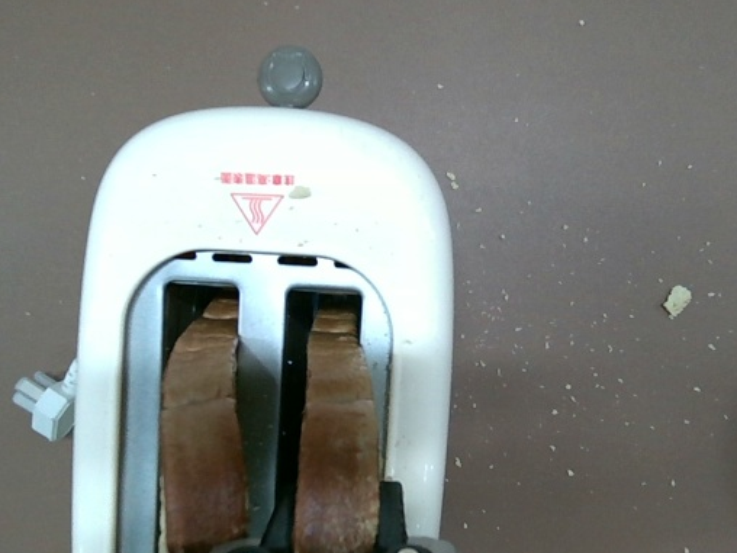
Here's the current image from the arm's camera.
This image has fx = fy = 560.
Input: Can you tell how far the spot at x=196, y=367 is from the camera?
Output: about 16.3 centimeters
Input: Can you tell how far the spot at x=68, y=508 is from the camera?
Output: about 35.1 centimeters
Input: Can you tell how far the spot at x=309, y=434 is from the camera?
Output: about 14.0 centimeters
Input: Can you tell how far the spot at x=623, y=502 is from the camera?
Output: about 34.2 centimeters
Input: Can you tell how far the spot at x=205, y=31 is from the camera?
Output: about 35.0 centimeters
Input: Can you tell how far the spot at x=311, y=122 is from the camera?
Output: about 19.2 centimeters
